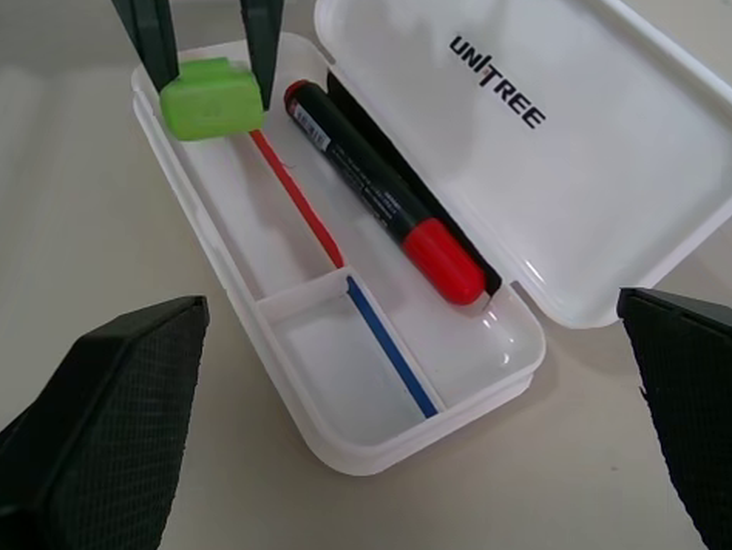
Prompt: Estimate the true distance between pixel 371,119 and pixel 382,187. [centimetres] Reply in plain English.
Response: It comes to 3.7 cm.

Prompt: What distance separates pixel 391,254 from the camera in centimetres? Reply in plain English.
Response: It's roughly 23.1 cm from the lens.

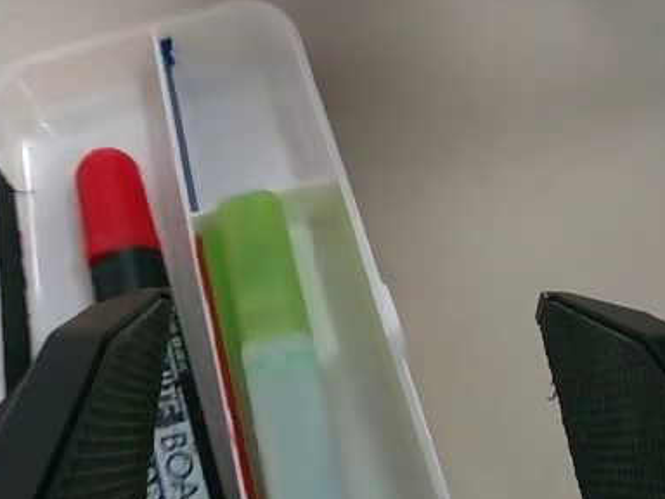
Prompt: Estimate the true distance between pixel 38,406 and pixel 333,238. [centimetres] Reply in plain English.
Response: It comes to 10.1 cm.

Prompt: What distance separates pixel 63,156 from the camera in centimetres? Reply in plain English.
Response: It's roughly 18.1 cm from the lens.

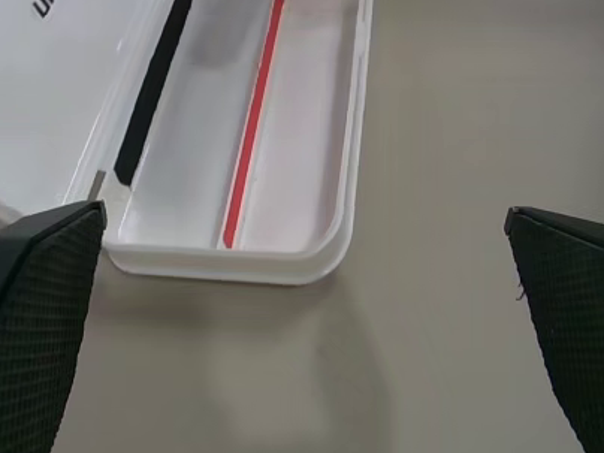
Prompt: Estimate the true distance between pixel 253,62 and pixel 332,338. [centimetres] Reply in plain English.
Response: It comes to 13.3 cm.

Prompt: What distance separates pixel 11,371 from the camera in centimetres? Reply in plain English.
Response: It's roughly 6.7 cm from the lens.

